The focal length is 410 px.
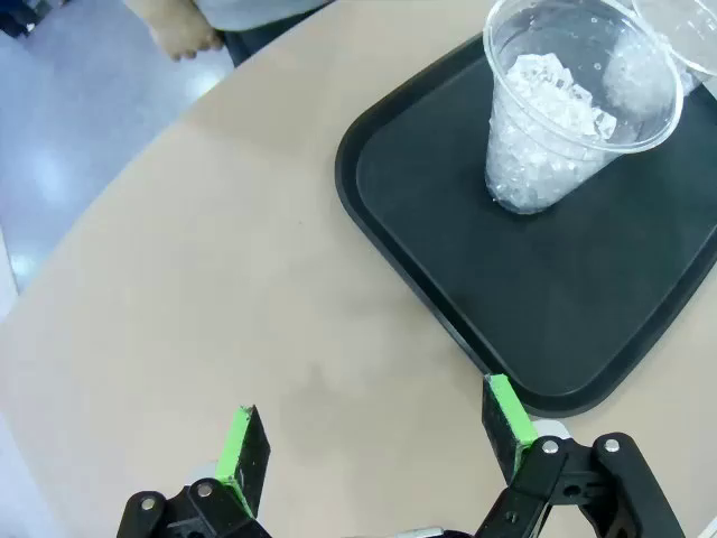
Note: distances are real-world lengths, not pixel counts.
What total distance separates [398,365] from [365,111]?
186 mm

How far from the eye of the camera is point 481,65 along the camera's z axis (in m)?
0.30

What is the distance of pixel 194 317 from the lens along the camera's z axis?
0.30 m

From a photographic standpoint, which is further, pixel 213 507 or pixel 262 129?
pixel 262 129

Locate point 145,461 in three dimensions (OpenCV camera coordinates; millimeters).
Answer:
(-185, 159, 290)

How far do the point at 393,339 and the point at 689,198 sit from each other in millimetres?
276

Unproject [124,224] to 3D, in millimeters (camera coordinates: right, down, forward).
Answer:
(-215, -47, 326)

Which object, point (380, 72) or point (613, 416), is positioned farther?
point (380, 72)

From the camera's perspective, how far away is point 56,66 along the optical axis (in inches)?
64.69

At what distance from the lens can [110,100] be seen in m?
1.50

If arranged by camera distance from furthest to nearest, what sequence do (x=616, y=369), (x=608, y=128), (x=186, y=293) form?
(x=186, y=293), (x=616, y=369), (x=608, y=128)

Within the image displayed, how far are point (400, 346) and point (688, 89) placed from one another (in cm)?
28.0

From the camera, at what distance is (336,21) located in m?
0.33

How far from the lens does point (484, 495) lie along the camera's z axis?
250 mm

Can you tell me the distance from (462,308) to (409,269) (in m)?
0.04

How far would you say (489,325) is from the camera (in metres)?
0.27

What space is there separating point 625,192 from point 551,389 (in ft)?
0.53

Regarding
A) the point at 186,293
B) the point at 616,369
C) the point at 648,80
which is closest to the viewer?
the point at 648,80

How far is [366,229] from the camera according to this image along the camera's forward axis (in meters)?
0.28

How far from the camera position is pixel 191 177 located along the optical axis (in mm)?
322

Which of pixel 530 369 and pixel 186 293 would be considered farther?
pixel 186 293

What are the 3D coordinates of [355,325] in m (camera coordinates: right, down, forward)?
(-0.003, 0.035, 0.281)

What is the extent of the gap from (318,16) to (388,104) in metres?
0.14
